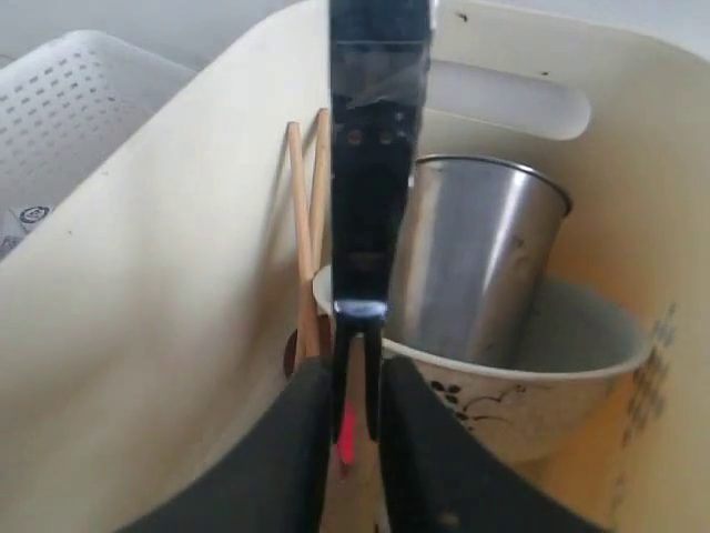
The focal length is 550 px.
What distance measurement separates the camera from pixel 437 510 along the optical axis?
2.55 inches

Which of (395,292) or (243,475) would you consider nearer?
(243,475)

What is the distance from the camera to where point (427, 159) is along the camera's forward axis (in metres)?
0.23

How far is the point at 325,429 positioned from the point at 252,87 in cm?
14.8

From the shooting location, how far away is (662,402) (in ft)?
0.54

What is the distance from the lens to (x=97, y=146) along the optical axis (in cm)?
35.7

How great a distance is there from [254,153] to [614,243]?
0.507 ft

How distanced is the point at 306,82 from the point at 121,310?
4.70 inches

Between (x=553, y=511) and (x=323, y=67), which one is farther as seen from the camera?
(x=323, y=67)

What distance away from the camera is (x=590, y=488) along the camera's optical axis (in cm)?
18.8

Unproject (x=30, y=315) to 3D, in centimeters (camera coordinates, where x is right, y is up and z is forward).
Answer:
(-8.6, -1.9, 14.8)

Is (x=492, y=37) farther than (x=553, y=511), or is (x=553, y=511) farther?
(x=492, y=37)

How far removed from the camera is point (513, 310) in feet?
0.70

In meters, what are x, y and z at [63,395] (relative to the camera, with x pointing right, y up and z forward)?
(-0.086, -0.045, 0.164)

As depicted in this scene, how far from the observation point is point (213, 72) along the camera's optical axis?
0.626 feet

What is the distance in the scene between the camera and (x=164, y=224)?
0.19 meters

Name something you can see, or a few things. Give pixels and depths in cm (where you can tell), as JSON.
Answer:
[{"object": "pale green bowl", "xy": [498, 406], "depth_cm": 16.3}, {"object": "steel cup", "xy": [473, 268], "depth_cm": 21.2}, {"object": "silver knife", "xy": [376, 166]}]

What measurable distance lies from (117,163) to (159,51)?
22.0cm
